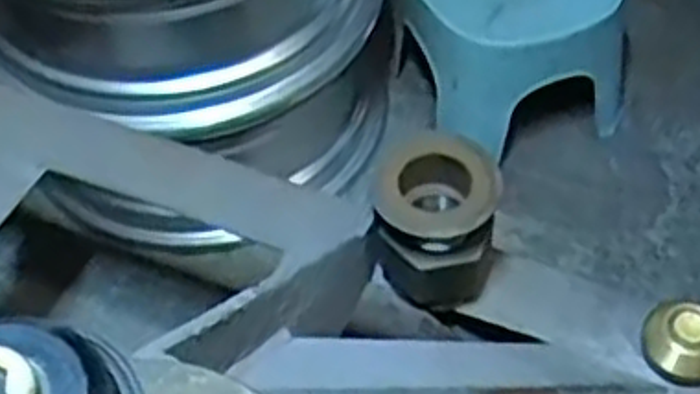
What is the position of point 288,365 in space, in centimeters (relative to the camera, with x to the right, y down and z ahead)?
(-3.4, 9.6, 60.7)

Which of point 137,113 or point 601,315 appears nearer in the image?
point 601,315

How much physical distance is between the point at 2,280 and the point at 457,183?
57.3cm

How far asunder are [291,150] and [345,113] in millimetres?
84

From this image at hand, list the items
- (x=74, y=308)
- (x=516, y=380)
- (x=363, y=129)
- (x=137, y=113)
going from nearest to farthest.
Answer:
(x=516, y=380) → (x=137, y=113) → (x=74, y=308) → (x=363, y=129)

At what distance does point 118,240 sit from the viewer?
1.135 m

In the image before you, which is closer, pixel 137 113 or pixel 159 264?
pixel 137 113

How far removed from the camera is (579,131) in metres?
1.161

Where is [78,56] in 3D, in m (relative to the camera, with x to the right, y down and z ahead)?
(-0.248, -0.130, 0.998)

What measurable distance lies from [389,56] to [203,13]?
0.325 meters

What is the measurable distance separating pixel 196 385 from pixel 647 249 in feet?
2.630

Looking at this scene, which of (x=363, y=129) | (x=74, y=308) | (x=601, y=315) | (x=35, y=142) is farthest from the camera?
(x=363, y=129)

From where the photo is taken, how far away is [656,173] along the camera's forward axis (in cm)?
114.5

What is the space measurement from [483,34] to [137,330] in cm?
45.3

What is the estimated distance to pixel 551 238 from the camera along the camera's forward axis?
111.0cm

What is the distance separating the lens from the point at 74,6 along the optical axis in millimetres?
910

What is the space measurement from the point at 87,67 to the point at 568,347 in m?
0.531

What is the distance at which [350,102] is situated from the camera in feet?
4.009

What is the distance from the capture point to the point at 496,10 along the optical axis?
105.6 centimetres

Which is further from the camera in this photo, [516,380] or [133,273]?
[133,273]

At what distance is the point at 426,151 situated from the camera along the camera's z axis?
0.726 meters

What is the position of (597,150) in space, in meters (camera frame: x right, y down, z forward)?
(0.279, -0.053, 1.160)

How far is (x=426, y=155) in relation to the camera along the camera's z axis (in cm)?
72.8
